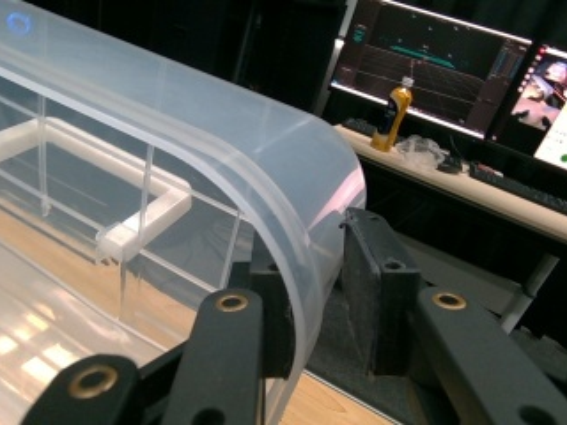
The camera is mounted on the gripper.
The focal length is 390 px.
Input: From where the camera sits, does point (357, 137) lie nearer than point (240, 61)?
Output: Yes
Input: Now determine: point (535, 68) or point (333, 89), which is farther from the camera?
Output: Point (333, 89)
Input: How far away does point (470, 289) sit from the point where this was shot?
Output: 1.53 meters
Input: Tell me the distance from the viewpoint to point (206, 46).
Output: 1.73 meters
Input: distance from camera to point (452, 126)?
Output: 1.38 meters
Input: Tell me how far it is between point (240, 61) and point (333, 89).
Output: 0.55 meters
